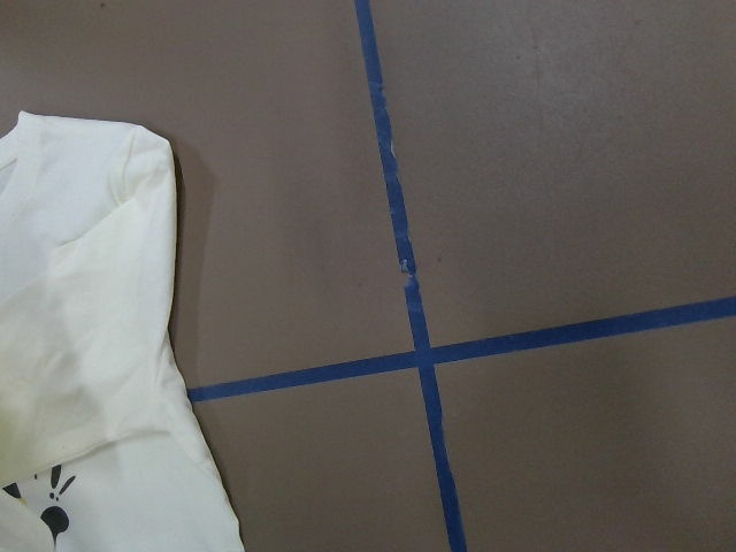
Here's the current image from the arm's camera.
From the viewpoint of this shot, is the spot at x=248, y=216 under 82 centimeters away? yes
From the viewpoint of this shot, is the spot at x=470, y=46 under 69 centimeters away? yes
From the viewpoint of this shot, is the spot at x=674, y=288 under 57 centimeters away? yes
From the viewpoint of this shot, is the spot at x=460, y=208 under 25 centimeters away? no
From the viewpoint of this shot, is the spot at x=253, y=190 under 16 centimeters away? no
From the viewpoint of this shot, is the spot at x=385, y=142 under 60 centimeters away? yes
